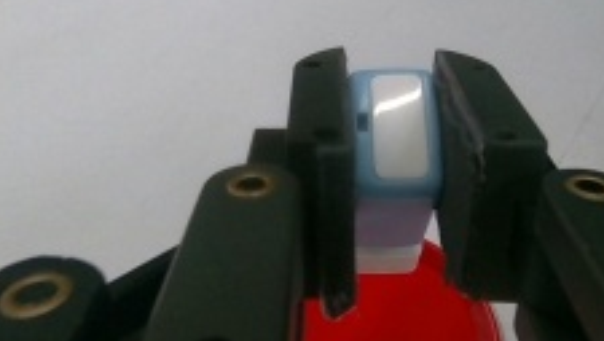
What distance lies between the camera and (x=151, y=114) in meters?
0.246

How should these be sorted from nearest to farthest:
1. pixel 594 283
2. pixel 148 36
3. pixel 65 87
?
pixel 594 283 → pixel 65 87 → pixel 148 36

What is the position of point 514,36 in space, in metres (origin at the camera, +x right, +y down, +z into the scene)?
(0.110, -0.069, 0.291)

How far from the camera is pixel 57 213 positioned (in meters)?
0.214

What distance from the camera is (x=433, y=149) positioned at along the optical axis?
0.323 feet

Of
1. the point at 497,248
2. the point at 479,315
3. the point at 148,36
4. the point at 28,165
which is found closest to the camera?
the point at 497,248

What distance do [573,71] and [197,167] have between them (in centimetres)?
18.6

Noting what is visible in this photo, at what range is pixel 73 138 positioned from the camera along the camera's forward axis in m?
0.236

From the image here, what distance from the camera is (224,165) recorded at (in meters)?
0.230

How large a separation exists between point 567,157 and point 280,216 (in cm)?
20.2

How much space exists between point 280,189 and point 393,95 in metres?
0.035

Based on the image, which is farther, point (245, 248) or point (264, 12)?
point (264, 12)

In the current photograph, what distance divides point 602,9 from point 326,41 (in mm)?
160

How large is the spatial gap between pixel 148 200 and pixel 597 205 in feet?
0.570

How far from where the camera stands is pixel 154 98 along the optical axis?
0.828 feet

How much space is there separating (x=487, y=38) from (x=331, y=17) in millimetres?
80

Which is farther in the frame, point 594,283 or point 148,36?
point 148,36

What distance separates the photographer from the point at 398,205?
0.100m

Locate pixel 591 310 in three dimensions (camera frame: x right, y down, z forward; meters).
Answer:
(0.032, 0.015, 0.062)

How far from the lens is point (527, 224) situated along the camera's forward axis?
8.4cm

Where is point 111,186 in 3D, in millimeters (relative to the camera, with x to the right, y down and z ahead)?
(-70, 6, 222)

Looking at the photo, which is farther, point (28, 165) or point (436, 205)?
point (28, 165)

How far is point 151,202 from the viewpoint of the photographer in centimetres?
21.8
